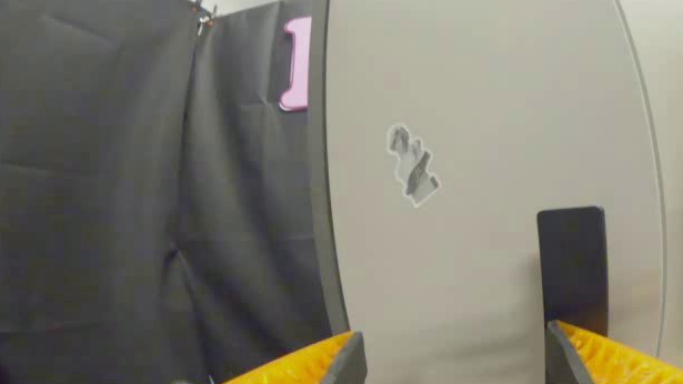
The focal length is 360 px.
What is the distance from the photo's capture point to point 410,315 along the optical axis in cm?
27.1

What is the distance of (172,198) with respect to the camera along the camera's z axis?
3.289 ft

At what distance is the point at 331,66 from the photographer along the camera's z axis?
328 mm

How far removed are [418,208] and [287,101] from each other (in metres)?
0.82

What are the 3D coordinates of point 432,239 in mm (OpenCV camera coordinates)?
(66, 40, 254)

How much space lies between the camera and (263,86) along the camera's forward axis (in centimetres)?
102.0

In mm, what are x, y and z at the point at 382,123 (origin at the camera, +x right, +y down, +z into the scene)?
(33, -63, 284)

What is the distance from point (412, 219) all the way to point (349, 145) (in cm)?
9.5

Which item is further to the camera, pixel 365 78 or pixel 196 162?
pixel 196 162

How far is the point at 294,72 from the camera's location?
996mm

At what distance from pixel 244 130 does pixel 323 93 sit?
0.74 metres

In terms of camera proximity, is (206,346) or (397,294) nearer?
(397,294)

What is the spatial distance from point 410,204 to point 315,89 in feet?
0.55

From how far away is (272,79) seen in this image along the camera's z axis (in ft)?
3.33

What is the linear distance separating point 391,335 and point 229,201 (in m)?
0.80

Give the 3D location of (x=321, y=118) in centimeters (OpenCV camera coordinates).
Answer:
(-2.1, -7.8, 33.3)

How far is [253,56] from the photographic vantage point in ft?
3.43

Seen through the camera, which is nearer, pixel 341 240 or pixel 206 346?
pixel 341 240

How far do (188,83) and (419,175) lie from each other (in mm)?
1108

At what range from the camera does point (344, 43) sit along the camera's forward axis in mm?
317

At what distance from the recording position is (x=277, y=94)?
3.289ft
